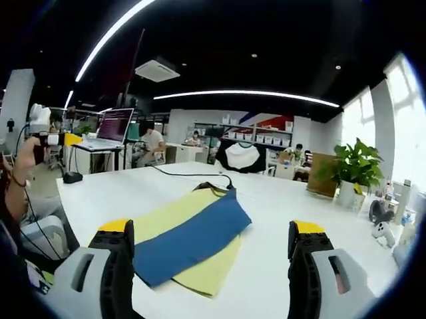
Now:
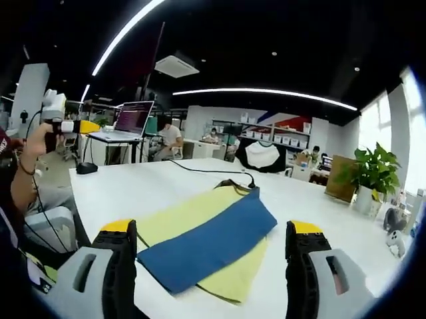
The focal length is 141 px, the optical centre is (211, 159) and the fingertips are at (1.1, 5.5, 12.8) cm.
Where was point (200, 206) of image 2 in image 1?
[178, 208]
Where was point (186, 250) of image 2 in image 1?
[163, 249]
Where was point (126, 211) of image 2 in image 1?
[111, 217]
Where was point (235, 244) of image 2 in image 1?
[209, 242]
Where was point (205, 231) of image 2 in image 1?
[182, 231]
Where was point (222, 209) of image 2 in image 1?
[199, 210]
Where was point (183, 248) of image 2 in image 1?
[161, 247]
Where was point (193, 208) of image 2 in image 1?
[171, 211]
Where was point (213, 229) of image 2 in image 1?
[189, 229]
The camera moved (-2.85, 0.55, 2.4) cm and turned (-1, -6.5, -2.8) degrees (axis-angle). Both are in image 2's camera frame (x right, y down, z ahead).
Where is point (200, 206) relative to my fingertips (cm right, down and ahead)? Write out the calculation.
Match in image 1: (178, 208)
Lens distortion: small
Without the rotation = (178, 208) rotated by (1, 6.5, 2.8) degrees = (192, 203)
Shift in x = 192 - 200 = -8 px, too small to triangulate
Estimated depth ≈ 34.8 cm
Right of the camera ≈ -2.7 cm
Down from the camera ≈ 12.2 cm
From the fingertips = (right, down, depth) - fingertips = (-2.7, 12.2, 34.8) - (1.1, 5.5, 12.8) = (-3.8, 6.7, 22.0) cm
If I closed now, would that point be between the fingertips? no
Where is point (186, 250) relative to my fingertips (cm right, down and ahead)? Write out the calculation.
Match in image 1: (163, 249)
Lens distortion: too large to triangulate
Estimated depth ≈ 18.8 cm
Right of the camera ≈ -4.1 cm
Down from the camera ≈ 14.8 cm
From the fingertips = (right, down, depth) - fingertips = (-4.1, 14.8, 18.8) - (1.1, 5.5, 12.8) = (-5.2, 9.3, 6.0) cm
If I closed now, would that point be between the fingertips? no
